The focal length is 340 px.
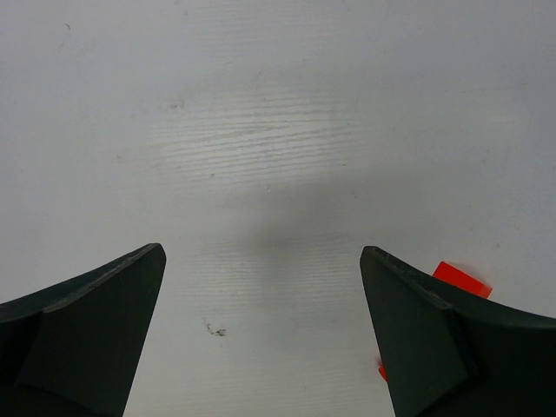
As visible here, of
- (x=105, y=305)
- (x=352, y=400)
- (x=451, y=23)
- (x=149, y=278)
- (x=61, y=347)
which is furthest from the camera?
(x=352, y=400)

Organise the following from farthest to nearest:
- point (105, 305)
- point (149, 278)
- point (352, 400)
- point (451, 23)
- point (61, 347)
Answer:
point (352, 400)
point (451, 23)
point (149, 278)
point (105, 305)
point (61, 347)

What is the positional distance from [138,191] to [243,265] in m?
0.102

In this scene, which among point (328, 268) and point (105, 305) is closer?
point (105, 305)

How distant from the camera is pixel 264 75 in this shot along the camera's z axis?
10.05 inches

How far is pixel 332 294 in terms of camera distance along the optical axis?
0.274m

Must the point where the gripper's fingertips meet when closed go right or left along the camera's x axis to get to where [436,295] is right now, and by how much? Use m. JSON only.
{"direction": "right", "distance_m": 0.048}

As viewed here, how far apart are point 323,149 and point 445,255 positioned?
127 millimetres

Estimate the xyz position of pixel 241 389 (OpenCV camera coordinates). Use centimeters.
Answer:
(-2.9, 15.0, 28.7)

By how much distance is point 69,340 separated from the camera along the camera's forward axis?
82mm

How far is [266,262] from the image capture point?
273 millimetres

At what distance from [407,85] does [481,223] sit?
12.1 cm

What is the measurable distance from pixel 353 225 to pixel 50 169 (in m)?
0.246

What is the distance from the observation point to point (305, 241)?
269 mm

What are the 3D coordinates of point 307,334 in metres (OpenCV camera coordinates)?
(0.027, 0.100, 0.279)

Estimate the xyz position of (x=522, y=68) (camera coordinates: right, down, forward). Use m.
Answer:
(0.183, -0.107, 0.247)

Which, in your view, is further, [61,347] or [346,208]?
[346,208]

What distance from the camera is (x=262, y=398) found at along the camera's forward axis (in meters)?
0.287

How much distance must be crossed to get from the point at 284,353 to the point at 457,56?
0.267 m

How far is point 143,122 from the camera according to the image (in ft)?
0.862

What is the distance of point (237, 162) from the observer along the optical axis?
0.866ft

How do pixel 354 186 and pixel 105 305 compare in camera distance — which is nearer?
pixel 105 305

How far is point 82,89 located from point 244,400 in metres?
0.286

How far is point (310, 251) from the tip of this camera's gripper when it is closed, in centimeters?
12.6

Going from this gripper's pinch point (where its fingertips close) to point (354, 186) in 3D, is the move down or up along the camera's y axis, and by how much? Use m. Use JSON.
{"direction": "up", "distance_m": 0.038}

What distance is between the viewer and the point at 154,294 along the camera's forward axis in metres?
0.140

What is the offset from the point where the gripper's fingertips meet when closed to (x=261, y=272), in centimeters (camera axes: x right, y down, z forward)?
(-0.5, 3.0, 12.4)
